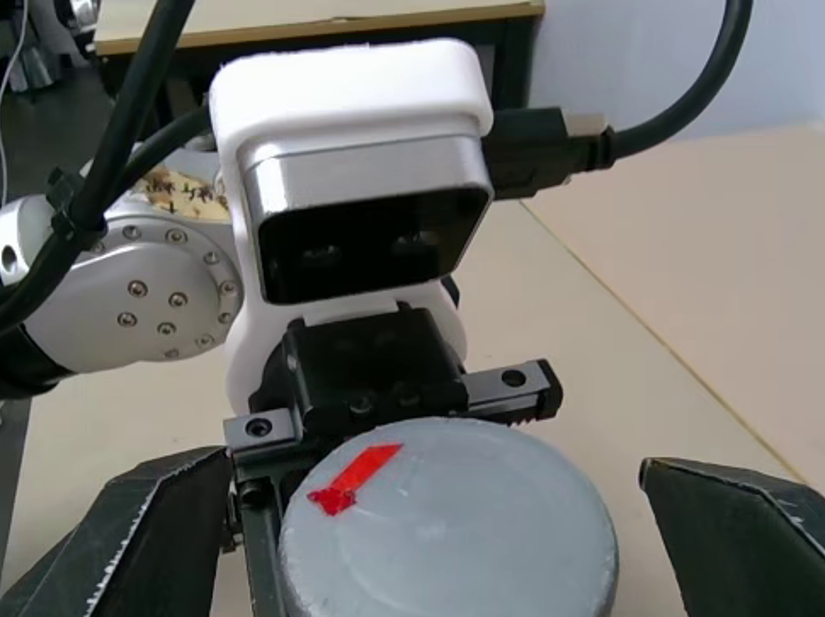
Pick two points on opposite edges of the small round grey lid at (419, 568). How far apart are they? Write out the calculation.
True size ≈ 4.4 cm
Endpoints: (283, 568), (616, 568)
Size in pixels = 616 - 283 = 333 px
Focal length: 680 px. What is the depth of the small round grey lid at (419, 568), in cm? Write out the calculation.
Distance = focal length × true size / size in pixels = 680 × 4.4 / 333 = 9.0 cm
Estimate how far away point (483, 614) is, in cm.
8.1
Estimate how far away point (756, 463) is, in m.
0.364
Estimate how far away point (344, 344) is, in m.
0.150
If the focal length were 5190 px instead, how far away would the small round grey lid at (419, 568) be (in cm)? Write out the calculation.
Distance = focal length × true size / size in pixels = 5190 × 4.4 / 333 = 68.6 cm
